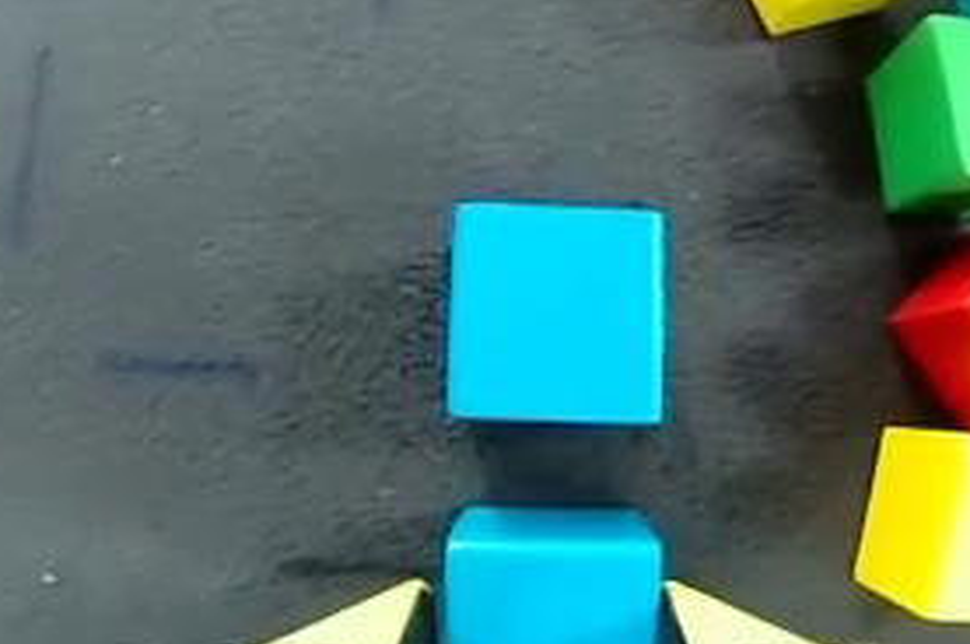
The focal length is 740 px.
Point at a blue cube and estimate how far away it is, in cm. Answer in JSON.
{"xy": [558, 281], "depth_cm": 10.3}
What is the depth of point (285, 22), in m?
0.137
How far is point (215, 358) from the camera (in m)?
0.130
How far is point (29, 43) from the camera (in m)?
0.137
